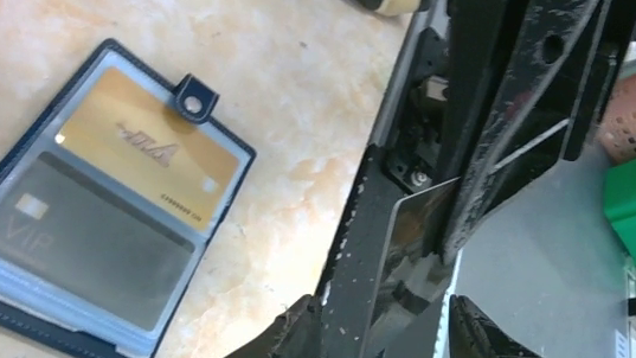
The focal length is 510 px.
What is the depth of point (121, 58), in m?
0.274
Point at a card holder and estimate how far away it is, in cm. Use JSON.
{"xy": [94, 211], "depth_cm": 24.7}
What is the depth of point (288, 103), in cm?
37.2
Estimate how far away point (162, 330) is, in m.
0.260
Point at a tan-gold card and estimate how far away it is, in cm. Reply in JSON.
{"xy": [126, 132], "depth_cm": 26.8}
